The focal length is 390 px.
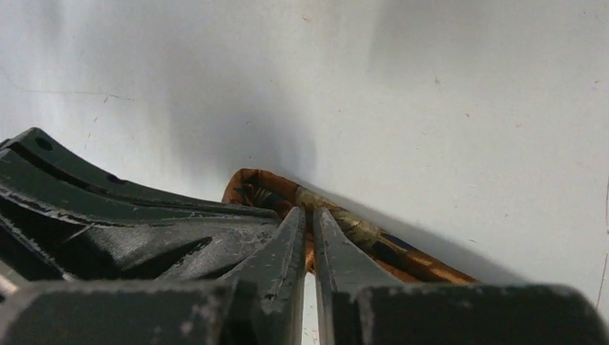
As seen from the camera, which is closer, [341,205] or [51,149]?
[51,149]

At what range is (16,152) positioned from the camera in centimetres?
15.5

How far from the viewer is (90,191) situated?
0.538 feet

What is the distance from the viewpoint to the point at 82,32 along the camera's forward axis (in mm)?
269

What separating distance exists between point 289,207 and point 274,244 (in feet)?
0.351

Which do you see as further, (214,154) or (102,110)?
(102,110)

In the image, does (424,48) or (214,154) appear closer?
(424,48)

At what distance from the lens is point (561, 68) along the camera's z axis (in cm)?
15.0

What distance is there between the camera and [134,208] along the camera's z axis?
165mm

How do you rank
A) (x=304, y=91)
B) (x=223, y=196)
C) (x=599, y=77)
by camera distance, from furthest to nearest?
(x=223, y=196)
(x=304, y=91)
(x=599, y=77)

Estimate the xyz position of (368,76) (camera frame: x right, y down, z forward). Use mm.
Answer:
(31, -46, 185)

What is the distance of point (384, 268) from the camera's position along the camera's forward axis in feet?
0.285

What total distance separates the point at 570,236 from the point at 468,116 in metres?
0.066

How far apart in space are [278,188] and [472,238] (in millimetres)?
102

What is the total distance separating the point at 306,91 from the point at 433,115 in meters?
0.065

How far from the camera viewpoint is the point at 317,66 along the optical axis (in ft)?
0.643

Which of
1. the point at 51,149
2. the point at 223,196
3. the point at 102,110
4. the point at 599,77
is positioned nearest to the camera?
the point at 599,77

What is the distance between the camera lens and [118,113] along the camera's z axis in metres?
0.269

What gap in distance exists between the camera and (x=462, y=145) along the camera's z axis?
0.565ft

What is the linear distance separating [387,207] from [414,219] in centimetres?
1.4

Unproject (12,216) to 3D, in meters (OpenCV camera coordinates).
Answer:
(-0.105, 0.016, 0.139)

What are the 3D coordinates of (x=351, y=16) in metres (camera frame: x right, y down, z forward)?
(0.022, -0.074, 0.183)

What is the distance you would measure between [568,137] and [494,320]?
15.4cm
